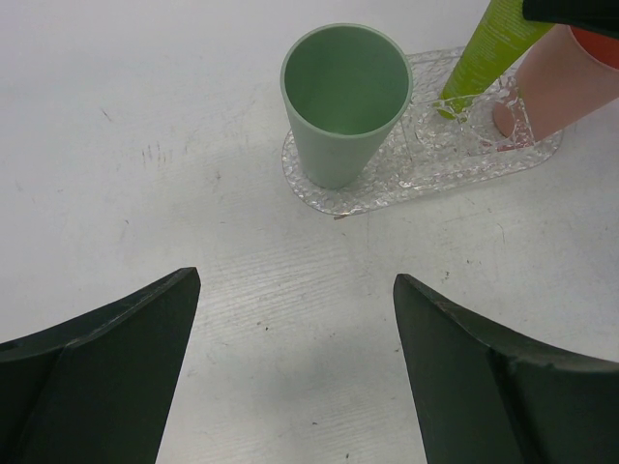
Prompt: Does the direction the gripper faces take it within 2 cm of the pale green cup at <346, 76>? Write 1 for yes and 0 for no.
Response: 0

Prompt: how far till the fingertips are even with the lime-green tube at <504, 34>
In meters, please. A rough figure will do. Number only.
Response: 0.18

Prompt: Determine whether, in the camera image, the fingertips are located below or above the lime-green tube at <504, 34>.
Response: below

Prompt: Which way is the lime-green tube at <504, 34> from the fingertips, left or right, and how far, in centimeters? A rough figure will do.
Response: right 13

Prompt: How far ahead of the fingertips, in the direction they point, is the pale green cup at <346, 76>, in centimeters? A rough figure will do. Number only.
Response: 21

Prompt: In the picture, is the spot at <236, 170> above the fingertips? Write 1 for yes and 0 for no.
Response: 1

